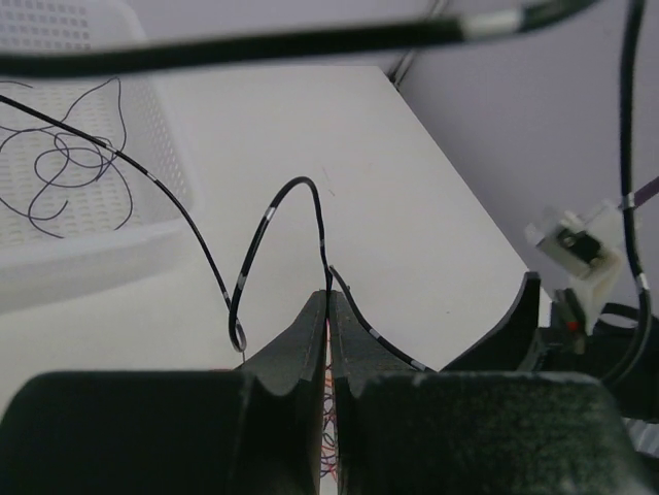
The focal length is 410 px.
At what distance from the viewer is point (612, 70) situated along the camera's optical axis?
588 mm

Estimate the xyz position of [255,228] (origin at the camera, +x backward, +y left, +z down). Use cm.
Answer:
(-52.7, 8.3, -3.5)

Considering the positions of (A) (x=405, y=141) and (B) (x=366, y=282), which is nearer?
(B) (x=366, y=282)

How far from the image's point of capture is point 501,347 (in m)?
0.277

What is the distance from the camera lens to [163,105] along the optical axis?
1.424 ft

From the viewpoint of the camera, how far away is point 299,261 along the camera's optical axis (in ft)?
1.718

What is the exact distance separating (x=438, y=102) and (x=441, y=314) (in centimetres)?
50.1

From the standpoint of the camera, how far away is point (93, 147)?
0.491m

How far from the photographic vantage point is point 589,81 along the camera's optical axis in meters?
0.614

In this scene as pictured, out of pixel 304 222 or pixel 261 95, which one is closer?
pixel 304 222

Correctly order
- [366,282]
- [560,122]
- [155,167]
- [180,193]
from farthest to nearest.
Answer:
[560,122]
[366,282]
[155,167]
[180,193]

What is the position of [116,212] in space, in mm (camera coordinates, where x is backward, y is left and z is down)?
(-461, 229, -49)

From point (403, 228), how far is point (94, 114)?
1.479 feet

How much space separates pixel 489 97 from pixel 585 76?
0.167 m

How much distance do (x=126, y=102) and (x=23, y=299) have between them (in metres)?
0.266

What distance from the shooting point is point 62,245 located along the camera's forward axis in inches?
12.62

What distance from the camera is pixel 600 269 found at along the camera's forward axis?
8.89 inches
